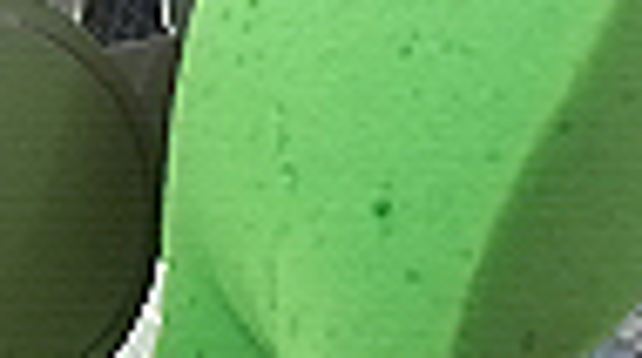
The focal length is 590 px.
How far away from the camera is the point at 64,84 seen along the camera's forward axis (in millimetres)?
159

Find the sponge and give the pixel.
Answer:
(456, 151)

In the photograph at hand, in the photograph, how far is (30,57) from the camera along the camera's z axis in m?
0.148

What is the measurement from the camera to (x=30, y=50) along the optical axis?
0.148m

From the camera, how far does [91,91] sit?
16.5 cm

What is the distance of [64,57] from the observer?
15.6cm
